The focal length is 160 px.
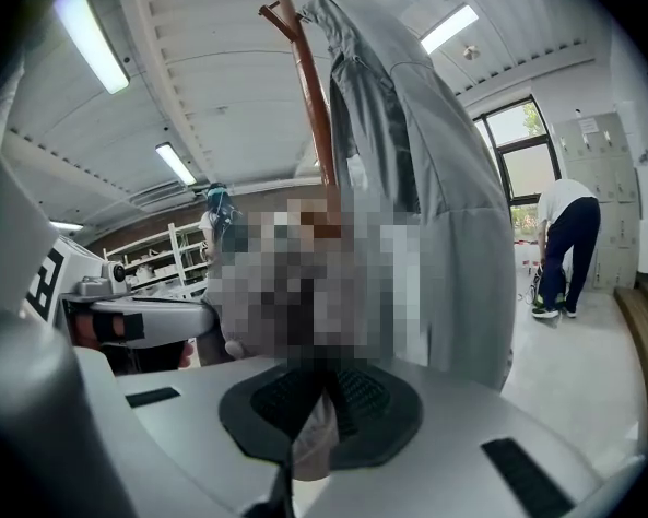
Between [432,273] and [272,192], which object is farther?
[272,192]

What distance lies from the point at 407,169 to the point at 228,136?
3178 mm

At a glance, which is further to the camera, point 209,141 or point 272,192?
point 272,192

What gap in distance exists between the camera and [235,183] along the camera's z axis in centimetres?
363.7

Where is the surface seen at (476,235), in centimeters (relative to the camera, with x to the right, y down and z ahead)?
(10.4, -1.7, 8.7)

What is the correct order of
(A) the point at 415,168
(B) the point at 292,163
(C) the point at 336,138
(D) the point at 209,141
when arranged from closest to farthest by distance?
(A) the point at 415,168
(C) the point at 336,138
(D) the point at 209,141
(B) the point at 292,163

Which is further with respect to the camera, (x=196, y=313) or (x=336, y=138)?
(x=336, y=138)

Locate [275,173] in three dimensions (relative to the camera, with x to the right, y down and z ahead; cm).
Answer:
(-119.3, -211.7, 376.2)

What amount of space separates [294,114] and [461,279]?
3.011 meters

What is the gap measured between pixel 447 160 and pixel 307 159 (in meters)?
3.871

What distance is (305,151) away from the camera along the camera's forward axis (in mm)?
3010

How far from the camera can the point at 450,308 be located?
0.364 feet

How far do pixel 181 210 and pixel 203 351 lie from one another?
4.730m

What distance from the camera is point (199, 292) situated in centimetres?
186.7

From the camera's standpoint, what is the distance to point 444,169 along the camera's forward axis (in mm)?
93

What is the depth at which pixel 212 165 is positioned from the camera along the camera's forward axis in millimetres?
2686

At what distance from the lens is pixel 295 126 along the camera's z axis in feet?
7.648

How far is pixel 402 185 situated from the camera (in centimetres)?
12.7

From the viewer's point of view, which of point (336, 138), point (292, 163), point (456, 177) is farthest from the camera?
point (292, 163)

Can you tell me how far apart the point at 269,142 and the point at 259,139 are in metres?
0.211

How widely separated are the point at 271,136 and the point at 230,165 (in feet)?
3.718

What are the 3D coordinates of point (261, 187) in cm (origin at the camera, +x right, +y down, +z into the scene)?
(-152.9, -175.5, 376.1)

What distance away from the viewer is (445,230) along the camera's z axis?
0.098 m
